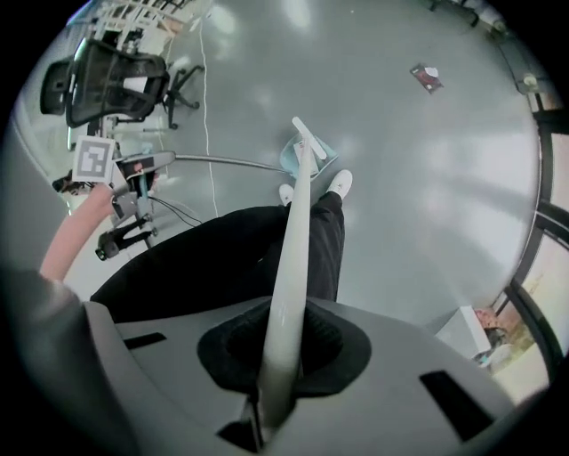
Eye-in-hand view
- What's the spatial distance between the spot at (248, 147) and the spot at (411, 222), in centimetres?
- 114.1 cm
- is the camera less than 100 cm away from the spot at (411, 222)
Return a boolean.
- true
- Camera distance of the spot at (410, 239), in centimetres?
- 65.1 cm
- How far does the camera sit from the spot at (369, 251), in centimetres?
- 77.8 cm
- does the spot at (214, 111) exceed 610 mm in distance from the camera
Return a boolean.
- true
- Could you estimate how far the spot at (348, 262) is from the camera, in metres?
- 0.856 m
